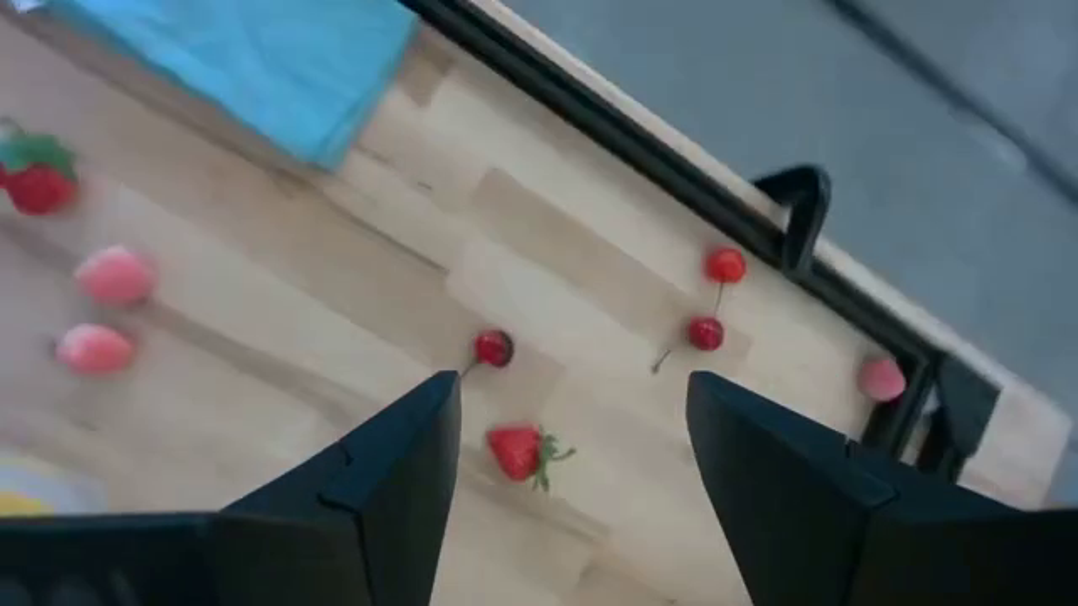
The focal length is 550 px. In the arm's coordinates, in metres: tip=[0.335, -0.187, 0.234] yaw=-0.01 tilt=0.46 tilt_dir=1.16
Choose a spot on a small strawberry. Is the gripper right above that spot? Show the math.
Small strawberry: at (519, 450)
Going straight down, the gripper lands at: (479, 357)
Gap right in the picture ≈ 0.027 m
Gap up in the picture ≈ -0.061 m
Picture right, in the arm's axes = (cos(yaw), sin(yaw)) = (cos(-0.01), sin(-0.01)) = (1.000, -0.010)
Picture up, in the arm's axes = (-sin(yaw), cos(yaw)) = (0.010, 1.000)
Move = gap right * picture right + gap up * picture up = 0.027 * (1.000, -0.010) + (-0.061) * (0.010, 1.000) = (0.026, -0.061) m
Goal = tip + move = (0.335, -0.187) + (0.026, -0.061) = (0.361, -0.248) m
Length of the move = sqrt(0.026^2 + (-0.061)^2) = 0.066 m
Lined up (within 0.02 m)? 0.066 >= 0.02, so no
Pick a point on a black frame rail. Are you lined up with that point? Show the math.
Black frame rail: at (640, 142)
Going straight down, the gripper lands at: (479, 357)
Gap right in the picture ≈ 0.115 m
Gap up in the picture ≈ 0.154 m
Picture right, in the arm's axes = (cos(yaw), sin(yaw)) = (cos(-0.01), sin(-0.01)) = (1.000, -0.010)
Picture up, in the arm's axes = (-sin(yaw), cos(yaw)) = (0.010, 1.000)
Move = gap right * picture right + gap up * picture up = 0.115 * (1.000, -0.010) + 0.154 * (0.010, 1.000) = (0.117, 0.153) m
Goal = tip + move = (0.335, -0.187) + (0.117, 0.153) = (0.452, -0.034) m
Length of the move = sqrt(0.117^2 + 0.153^2) = 0.193 m
Lined up (within 0.02 m)? 0.193 >= 0.02, so no
